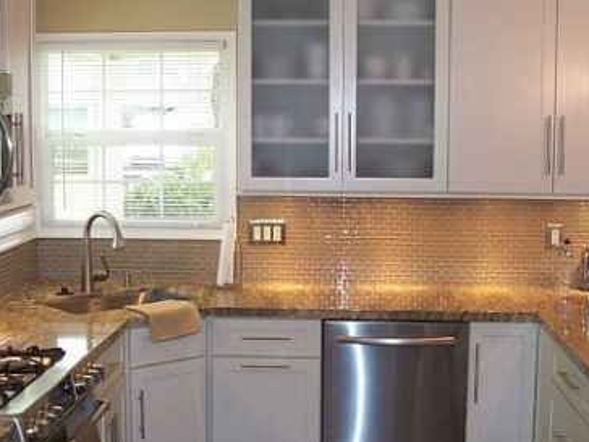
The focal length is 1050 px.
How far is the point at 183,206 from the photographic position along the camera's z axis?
15.6 feet

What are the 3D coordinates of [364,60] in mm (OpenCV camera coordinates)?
(294, -668, 4424)

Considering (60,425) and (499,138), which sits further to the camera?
(499,138)

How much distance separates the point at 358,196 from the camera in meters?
4.61

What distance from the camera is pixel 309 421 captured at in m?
4.23

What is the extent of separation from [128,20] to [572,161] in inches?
78.7

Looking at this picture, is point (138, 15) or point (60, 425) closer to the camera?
point (60, 425)

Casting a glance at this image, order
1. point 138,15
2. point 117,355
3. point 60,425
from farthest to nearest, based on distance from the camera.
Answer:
point 138,15 → point 117,355 → point 60,425

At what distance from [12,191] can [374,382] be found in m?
1.61

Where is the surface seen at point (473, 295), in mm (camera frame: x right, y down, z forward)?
(764, 318, 4503)

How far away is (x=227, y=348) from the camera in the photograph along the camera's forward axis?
4212 millimetres

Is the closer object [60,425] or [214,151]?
[60,425]

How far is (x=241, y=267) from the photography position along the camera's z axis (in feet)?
15.5

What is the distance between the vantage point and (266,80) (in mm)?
4441

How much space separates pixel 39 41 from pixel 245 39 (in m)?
0.97

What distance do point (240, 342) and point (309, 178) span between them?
756mm

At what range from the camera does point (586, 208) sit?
4.70 meters

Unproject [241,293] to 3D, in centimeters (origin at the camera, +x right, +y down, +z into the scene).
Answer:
(-23, 31, 449)

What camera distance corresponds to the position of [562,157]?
438 centimetres

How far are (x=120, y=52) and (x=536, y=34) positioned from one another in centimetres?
179

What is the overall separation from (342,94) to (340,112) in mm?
74

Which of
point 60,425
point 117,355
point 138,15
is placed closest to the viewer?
point 60,425

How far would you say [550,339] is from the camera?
156 inches
